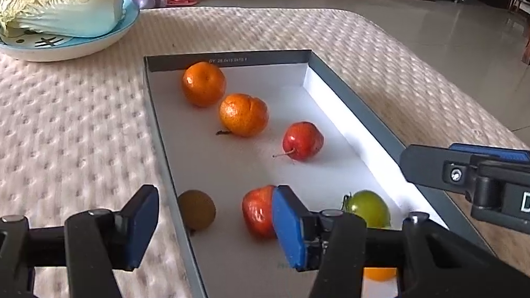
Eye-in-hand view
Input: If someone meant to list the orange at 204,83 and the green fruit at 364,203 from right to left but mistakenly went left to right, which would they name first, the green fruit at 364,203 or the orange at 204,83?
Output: the orange
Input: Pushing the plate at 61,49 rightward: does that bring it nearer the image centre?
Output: yes
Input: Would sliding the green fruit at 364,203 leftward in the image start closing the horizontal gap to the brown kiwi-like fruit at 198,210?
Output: yes
